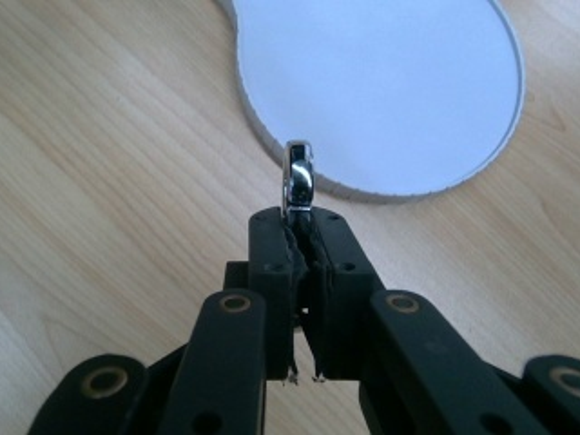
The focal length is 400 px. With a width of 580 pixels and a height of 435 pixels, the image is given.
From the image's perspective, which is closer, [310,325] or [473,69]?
[310,325]

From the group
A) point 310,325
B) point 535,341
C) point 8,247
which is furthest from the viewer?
point 535,341

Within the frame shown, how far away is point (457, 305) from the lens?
8.58 inches

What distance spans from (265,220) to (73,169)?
0.146 meters

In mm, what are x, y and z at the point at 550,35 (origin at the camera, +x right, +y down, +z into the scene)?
(169, -119, 268)

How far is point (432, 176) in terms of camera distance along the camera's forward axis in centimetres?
21.8

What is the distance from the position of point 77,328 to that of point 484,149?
235 millimetres

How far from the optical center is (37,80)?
8.22 inches

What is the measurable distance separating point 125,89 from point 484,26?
0.218 meters

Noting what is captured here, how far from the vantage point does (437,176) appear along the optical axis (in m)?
0.218

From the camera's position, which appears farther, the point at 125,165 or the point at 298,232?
the point at 125,165

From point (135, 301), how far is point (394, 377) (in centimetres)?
16.0

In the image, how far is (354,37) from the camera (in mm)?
232

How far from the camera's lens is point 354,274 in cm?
7.9

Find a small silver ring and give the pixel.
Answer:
(298, 180)

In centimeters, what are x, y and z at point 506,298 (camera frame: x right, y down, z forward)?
(11.7, 4.4, 22.3)

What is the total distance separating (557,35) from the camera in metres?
0.269

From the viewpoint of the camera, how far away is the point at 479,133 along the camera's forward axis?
0.752 feet
